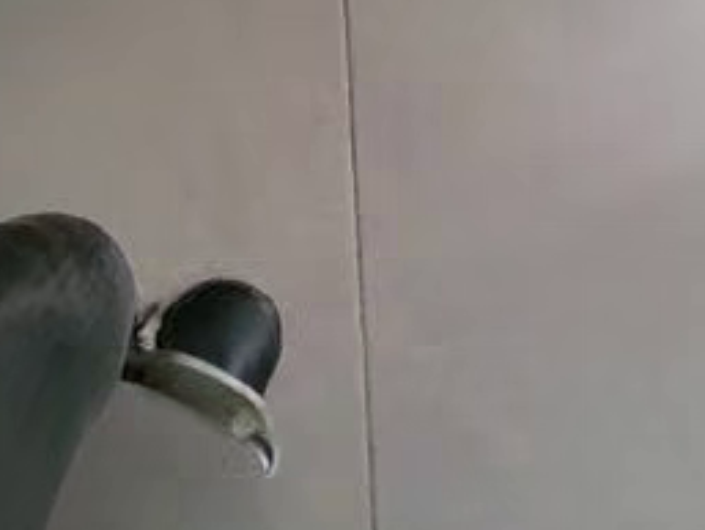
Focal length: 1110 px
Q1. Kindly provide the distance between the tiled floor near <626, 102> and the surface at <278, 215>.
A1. 21.1 cm.

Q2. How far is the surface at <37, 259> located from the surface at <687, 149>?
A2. 59.8 cm.

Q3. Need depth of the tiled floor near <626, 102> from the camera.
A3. 63.3 cm.

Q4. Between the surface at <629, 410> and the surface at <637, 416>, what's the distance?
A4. 0.6 cm.

